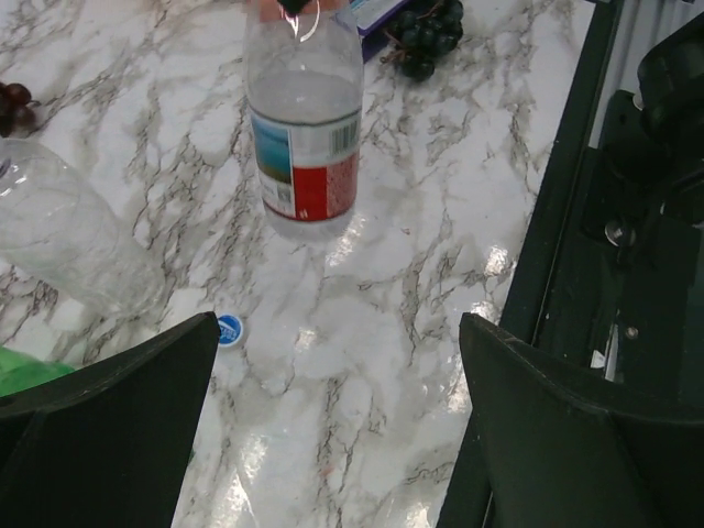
If a cursor that belongs on the blue cap @ (231, 325) sat on the green bottle @ (23, 373) instead, which way would it be off, right or left?

Left

If you covered the right half of this photo with your hand, would most of the green bottle @ (23, 373) still be visible?

Yes

To look directly at the blue cap @ (231, 325), should a person facing the camera head-on turn right or left?

Right

